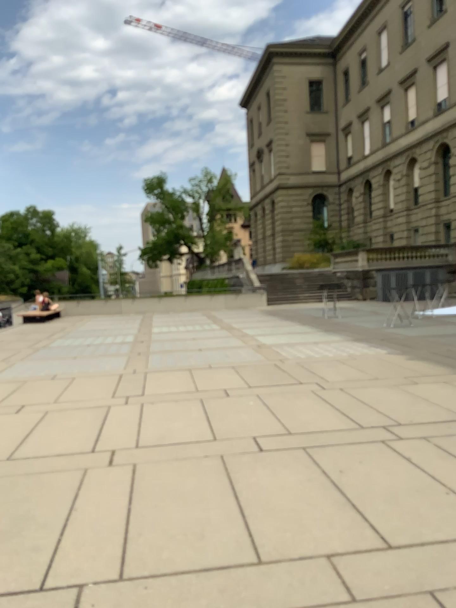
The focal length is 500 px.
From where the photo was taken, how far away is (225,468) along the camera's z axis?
403 cm

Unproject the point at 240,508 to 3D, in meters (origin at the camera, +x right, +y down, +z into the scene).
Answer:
(0.07, 1.37, 3.33)

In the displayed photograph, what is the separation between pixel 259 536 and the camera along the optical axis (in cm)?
297

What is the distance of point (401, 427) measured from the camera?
474cm

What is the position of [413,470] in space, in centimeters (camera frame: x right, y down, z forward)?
(140, 127, 381)

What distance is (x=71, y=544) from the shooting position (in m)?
2.96

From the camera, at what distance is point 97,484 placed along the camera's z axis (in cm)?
383

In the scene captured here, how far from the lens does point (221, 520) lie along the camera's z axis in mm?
3182

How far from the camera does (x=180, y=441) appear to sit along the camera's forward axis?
4711 mm

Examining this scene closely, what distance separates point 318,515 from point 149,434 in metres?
2.22

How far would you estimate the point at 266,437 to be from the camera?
4688 millimetres

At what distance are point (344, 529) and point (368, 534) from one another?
140 millimetres

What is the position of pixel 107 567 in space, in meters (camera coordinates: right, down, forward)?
(-0.66, 1.43, 2.72)

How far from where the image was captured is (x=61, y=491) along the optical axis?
3.72m
